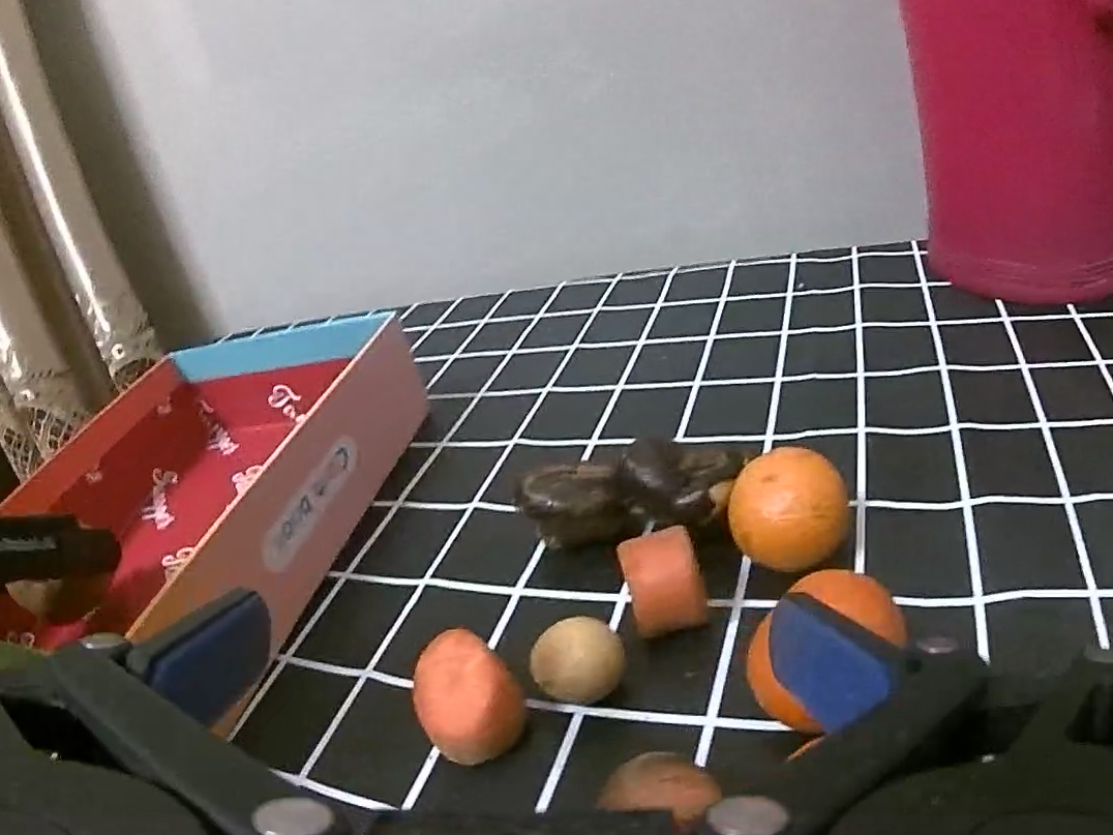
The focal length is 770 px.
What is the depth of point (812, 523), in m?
0.216
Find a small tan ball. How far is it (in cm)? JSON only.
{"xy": [577, 657], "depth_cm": 20.5}
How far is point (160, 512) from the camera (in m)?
0.384
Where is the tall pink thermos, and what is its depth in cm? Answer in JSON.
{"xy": [1018, 25], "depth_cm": 26.3}
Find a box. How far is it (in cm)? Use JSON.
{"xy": [333, 479], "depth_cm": 31.0}
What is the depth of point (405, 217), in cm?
57.7
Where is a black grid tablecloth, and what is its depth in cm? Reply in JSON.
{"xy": [1055, 438], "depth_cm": 24.1}
